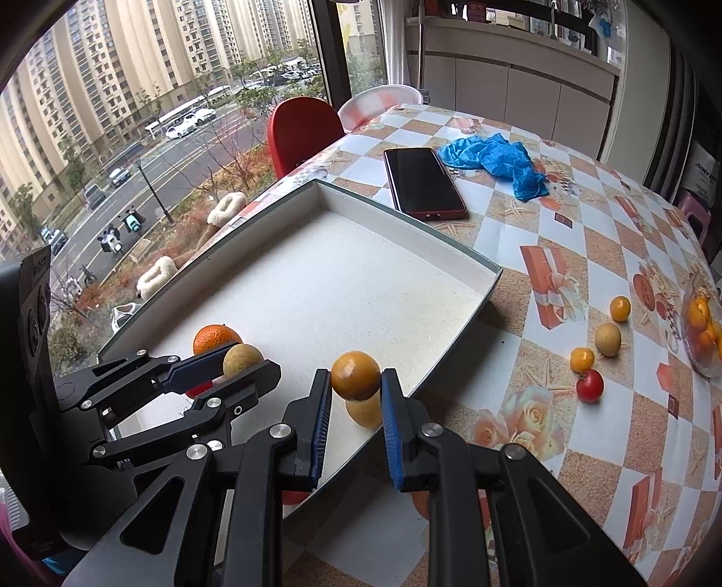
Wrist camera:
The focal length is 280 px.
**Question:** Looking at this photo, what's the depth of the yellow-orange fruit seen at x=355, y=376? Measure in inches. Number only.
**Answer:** 4.4

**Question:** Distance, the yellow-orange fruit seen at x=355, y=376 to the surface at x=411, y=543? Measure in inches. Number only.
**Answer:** 4.5

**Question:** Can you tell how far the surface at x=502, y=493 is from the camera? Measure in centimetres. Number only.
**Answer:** 5.5

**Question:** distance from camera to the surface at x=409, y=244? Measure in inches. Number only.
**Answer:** 9.3

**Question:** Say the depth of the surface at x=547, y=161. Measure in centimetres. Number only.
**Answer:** 33.3

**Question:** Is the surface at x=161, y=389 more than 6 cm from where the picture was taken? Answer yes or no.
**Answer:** Yes.

